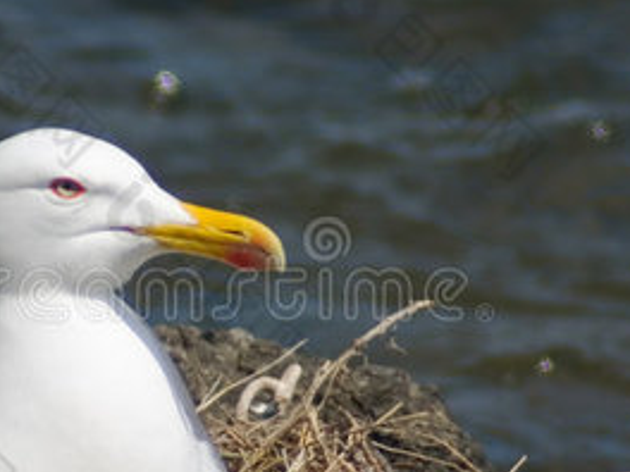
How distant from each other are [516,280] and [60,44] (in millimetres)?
4478

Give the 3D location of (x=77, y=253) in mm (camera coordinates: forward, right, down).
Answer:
(9316, -574, 43)

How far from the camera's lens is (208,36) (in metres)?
24.4

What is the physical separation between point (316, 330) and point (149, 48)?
6462 millimetres

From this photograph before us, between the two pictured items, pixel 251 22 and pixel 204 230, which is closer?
pixel 204 230

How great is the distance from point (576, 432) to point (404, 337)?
131 centimetres

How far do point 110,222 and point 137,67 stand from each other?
14.3 meters

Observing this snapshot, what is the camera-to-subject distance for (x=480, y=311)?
20.1 metres

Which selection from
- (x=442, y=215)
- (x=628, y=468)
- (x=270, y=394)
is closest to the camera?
(x=270, y=394)

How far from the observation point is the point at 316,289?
19.3 metres

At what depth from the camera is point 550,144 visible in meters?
22.5

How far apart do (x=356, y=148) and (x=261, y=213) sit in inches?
56.8

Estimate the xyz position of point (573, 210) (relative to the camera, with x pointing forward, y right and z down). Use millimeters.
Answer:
(21707, 1453, -140)

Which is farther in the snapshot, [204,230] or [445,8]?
[445,8]

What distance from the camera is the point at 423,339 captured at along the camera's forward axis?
63.5 feet

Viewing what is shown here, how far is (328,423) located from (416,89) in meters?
11.9

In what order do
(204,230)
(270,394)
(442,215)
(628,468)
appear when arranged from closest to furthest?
1. (204,230)
2. (270,394)
3. (628,468)
4. (442,215)

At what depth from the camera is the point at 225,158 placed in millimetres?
21921

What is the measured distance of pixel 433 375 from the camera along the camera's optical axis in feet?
61.7

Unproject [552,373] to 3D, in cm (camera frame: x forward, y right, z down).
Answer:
(1910, 117, 68)

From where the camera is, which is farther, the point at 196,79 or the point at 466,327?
the point at 196,79

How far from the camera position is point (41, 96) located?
23.0 meters

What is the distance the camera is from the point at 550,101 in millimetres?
23369
